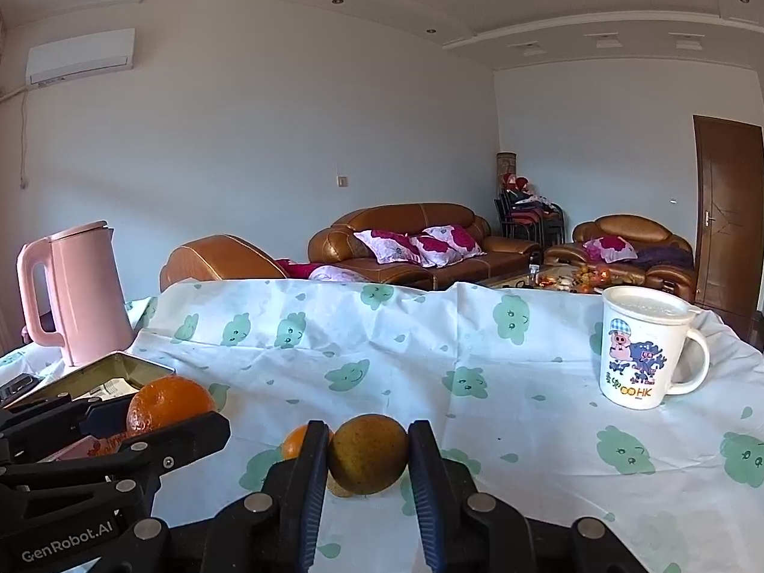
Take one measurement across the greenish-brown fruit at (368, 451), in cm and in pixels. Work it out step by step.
Physical size ≈ 2.6 cm
Edge pixels: (365, 495), (371, 414)
Apparent size = sqrt((371 - 365)^2 + (495 - 414)^2) = 81 px
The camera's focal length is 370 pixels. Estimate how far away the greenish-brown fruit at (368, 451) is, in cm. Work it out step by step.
Distance from the camera = focal length * physical size / apparent size = 370 * 2.6 / 81 = 11.9 cm
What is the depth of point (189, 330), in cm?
53.7
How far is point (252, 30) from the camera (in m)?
2.09
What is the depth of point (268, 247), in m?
2.74
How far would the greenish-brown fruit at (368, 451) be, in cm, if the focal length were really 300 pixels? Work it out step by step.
Distance from the camera = focal length * physical size / apparent size = 300 * 2.6 / 81 = 9.6 cm
